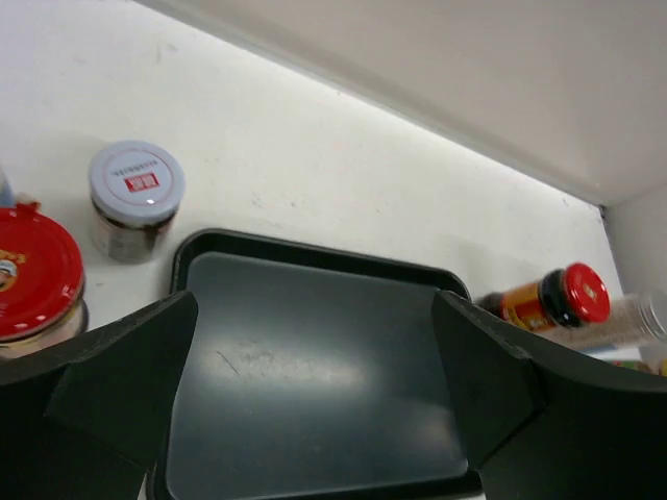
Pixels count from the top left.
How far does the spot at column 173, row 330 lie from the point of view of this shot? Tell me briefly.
Estimated at 13.0 centimeters.
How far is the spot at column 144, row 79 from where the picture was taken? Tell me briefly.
Maybe 42.0 centimeters.
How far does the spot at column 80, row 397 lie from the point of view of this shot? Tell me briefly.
8.2 centimeters from the camera.
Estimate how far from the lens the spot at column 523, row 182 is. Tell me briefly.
68.7 centimeters.
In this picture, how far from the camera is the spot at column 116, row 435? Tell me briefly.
Around 9.5 centimeters.
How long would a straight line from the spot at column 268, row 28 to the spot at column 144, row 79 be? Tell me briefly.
19.1 centimeters or so.
